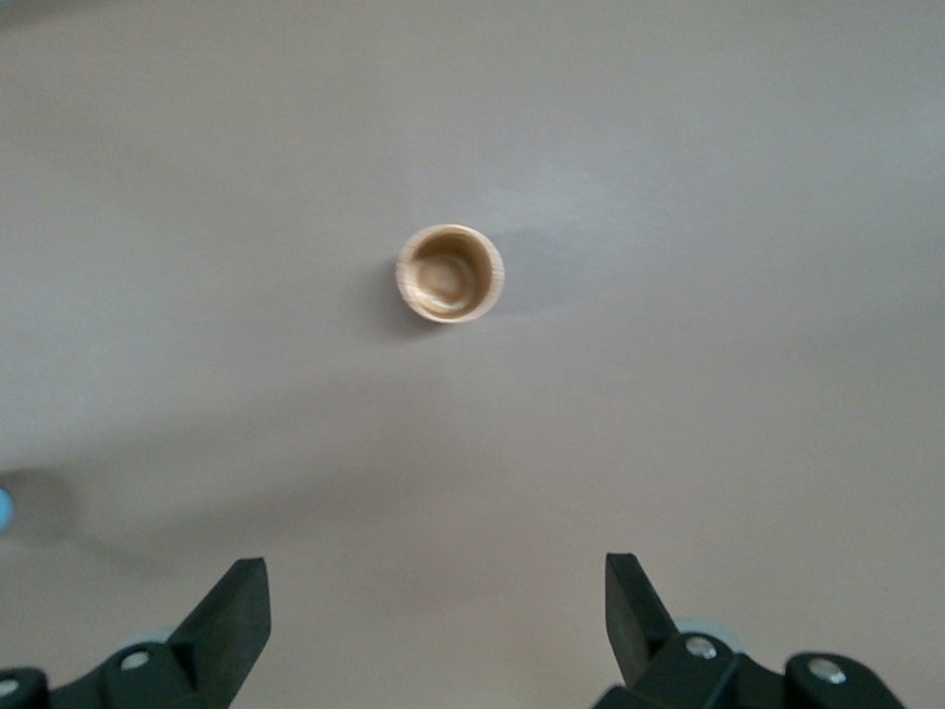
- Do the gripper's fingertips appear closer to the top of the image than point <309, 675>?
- Yes.
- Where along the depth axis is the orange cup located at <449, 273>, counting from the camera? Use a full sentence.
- The orange cup located at <449, 273> is at a depth of 22.4 in.
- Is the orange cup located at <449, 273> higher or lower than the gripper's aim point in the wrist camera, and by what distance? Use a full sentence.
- To line the gripper up with the orange cup located at <449, 273> in its own frame, it must move 3.7 in up.
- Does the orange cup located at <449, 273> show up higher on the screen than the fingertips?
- Yes.
